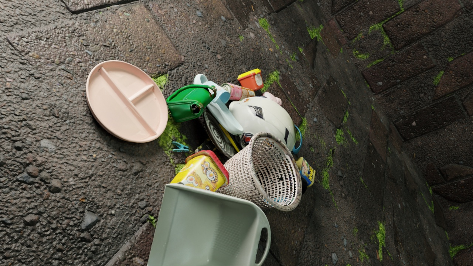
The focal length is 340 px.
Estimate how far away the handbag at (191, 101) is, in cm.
97.3
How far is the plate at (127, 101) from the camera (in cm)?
86.2
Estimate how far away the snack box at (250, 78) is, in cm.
132.9
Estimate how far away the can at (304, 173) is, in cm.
135.5
